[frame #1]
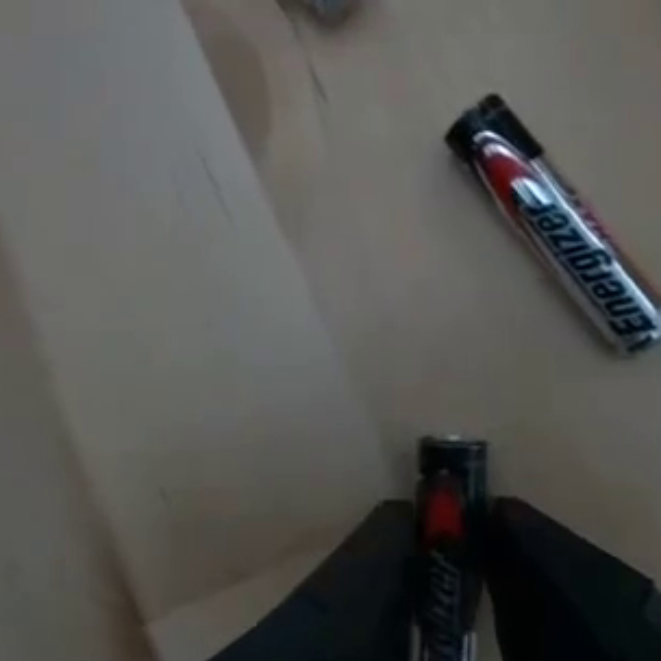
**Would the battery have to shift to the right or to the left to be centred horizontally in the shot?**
left

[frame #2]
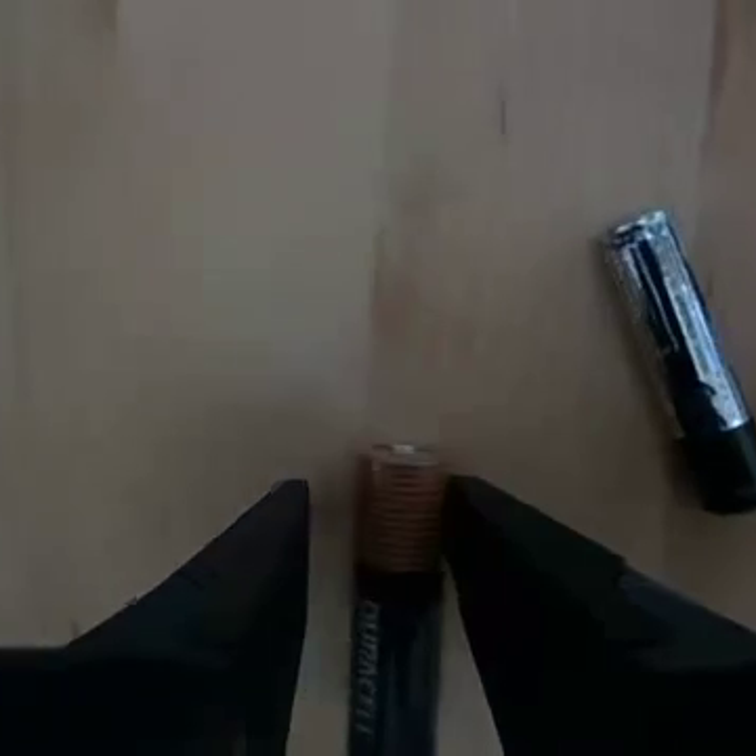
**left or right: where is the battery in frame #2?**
right

